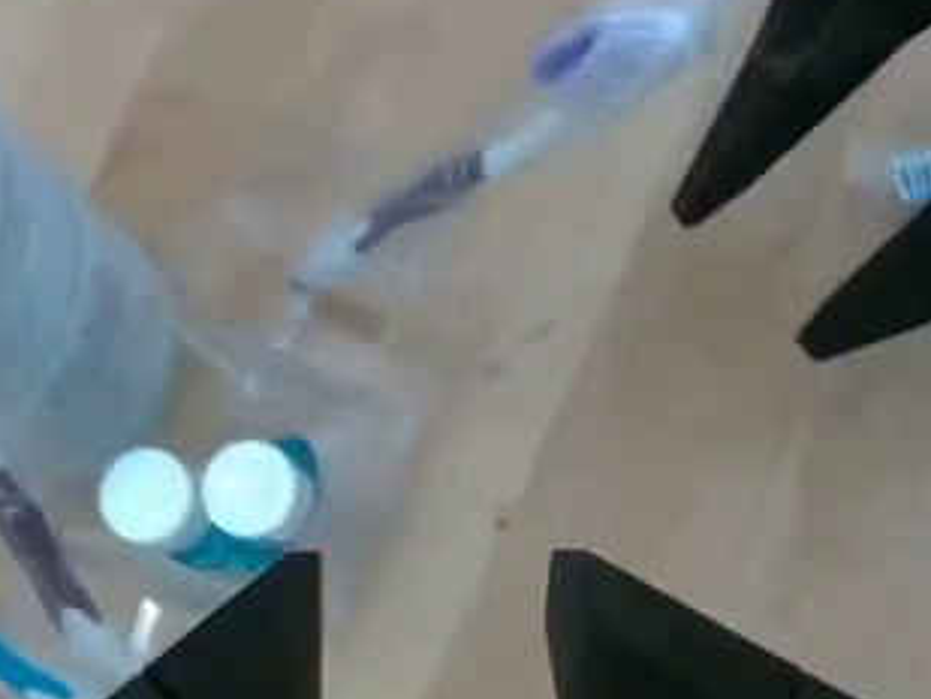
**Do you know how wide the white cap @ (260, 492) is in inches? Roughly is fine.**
Probably around 1 inch.

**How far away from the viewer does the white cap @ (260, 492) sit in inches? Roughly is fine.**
Depth: 9 inches.

